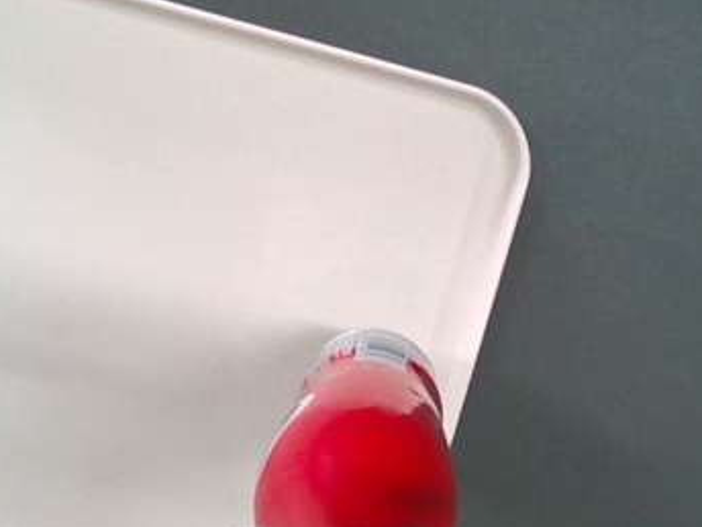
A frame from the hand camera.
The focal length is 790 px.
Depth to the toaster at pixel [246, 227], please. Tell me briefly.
I don't see a toaster.
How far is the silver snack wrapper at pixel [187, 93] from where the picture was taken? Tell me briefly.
I can't answer that: there isn't a silver snack wrapper in the photo.
